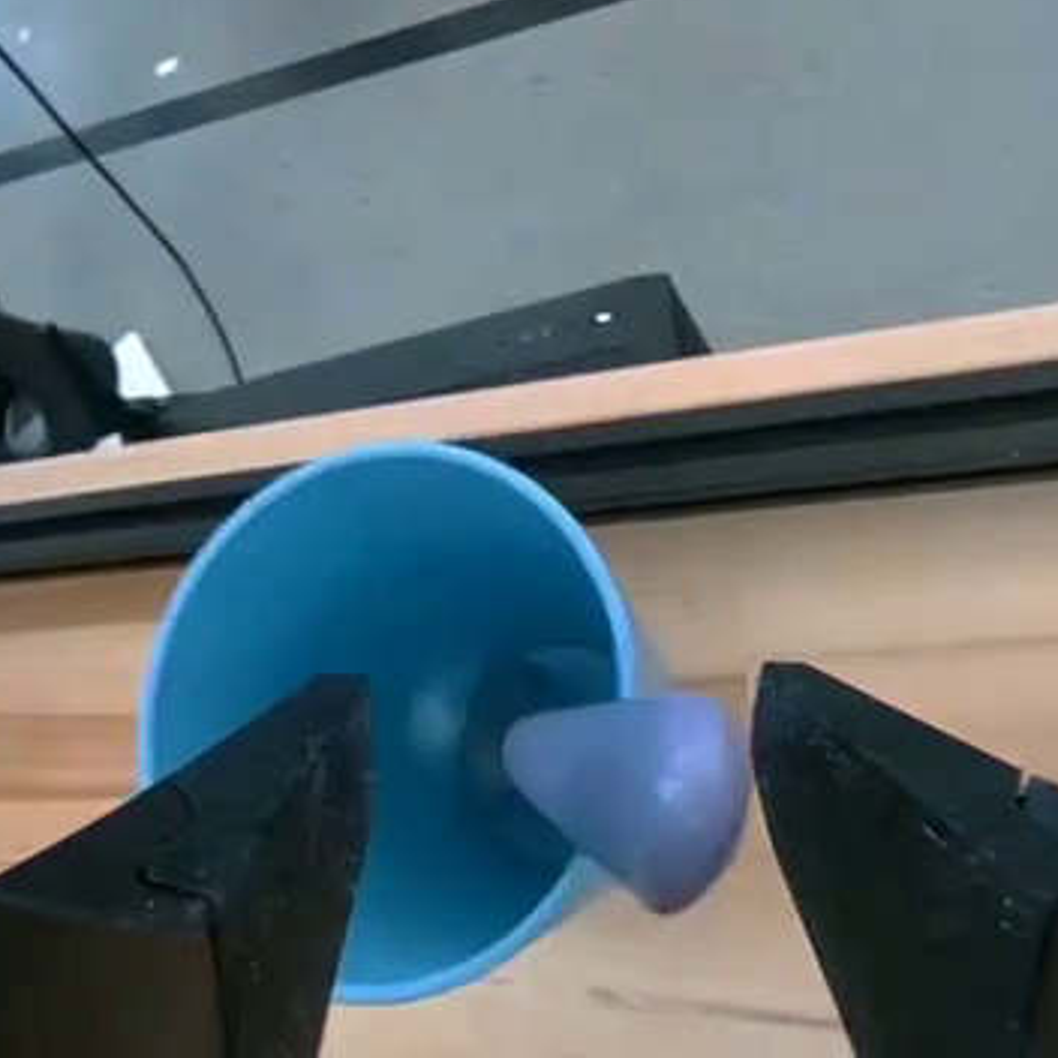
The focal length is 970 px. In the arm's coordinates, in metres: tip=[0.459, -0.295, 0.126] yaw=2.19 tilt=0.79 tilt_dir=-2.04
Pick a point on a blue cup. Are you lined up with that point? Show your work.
Blue cup: at (407, 572)
Where the gripper would land if it went straight down: (602, 701)
Error right in the image ≈ -0.050 m
Error up in the image ≈ 0.032 m
Image right, in the arm's axes = (cos(yaw), sin(yaw)) = (cos(2.19), sin(2.19)) = (-0.580, 0.814)
Image up, in the arm's axes = (-sin(yaw), cos(yaw)) = (-0.814, -0.580)
Move = error right * image right + error up * image up = -0.050 * (-0.580, 0.814) + 0.032 * (-0.814, -0.580) = (0.003, -0.059) m
Target = tip + move = (0.459, -0.295) + (0.003, -0.059) = (0.462, -0.354) m
Length of the move = sqrt(0.003^2 + (-0.059)^2) = 0.059 m
Lined up (within 0.02 m)? 0.059 >= 0.02, so no
